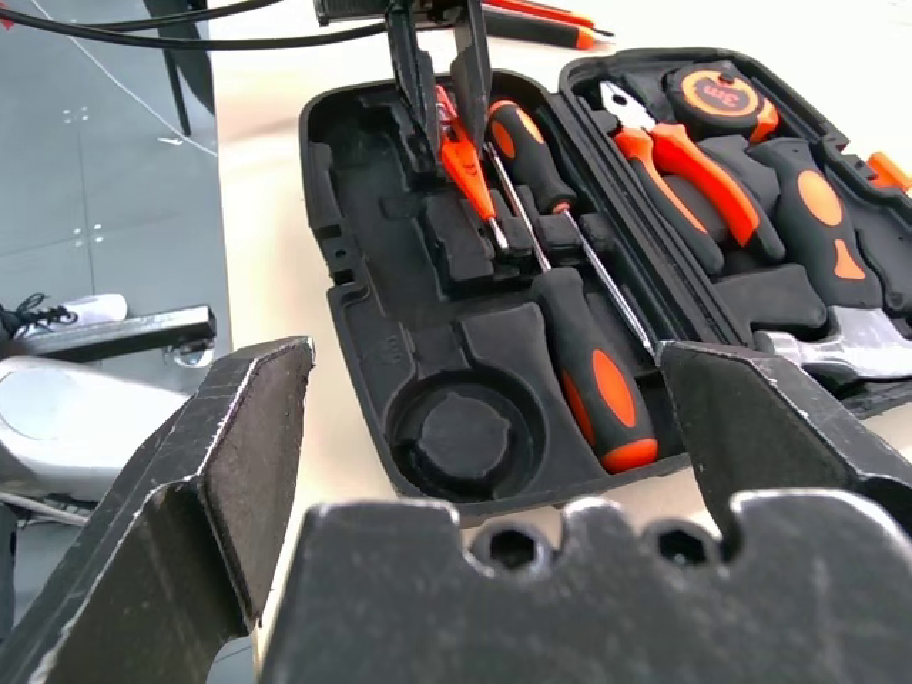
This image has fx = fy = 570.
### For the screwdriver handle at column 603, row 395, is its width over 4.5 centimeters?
No

